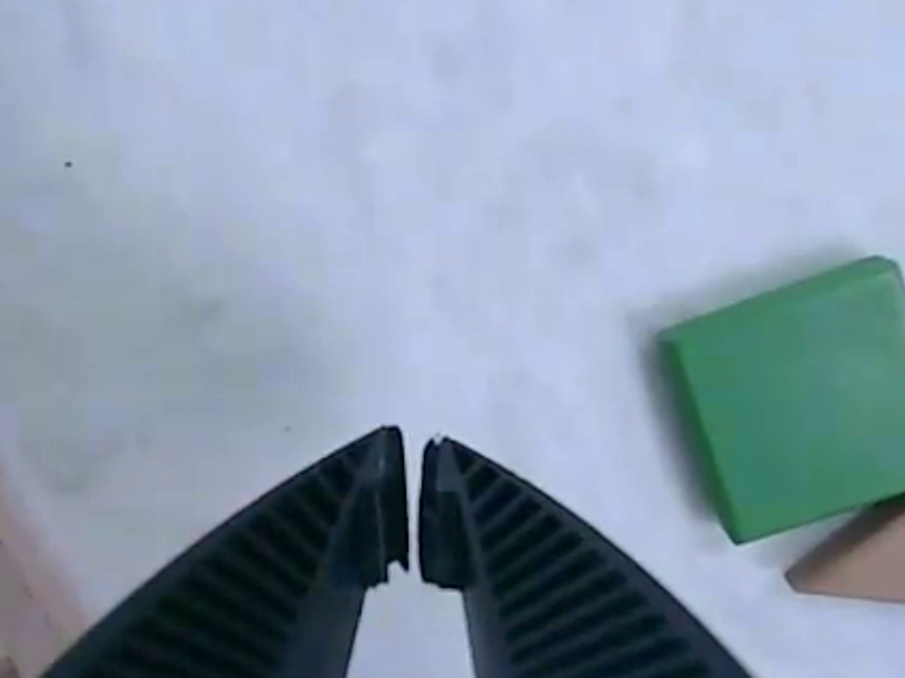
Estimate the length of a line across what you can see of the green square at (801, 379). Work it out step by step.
Real span ≈ 3.7 cm
Endpoints: (773, 292), (845, 509)
Apparent span = sqrt((845 - 773)^2 + (509 - 292)^2) = 229 px
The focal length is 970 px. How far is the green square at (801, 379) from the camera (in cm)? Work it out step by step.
Depth = focal length * real span / apparent span = 970 * 3.7 / 229 = 15.7 cm
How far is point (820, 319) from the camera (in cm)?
15.1
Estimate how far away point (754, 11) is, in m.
0.150
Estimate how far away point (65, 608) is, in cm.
17.8
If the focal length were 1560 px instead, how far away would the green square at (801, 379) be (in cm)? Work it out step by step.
Depth = focal length * real span / apparent span = 1560 * 3.7 / 229 = 25.2 cm
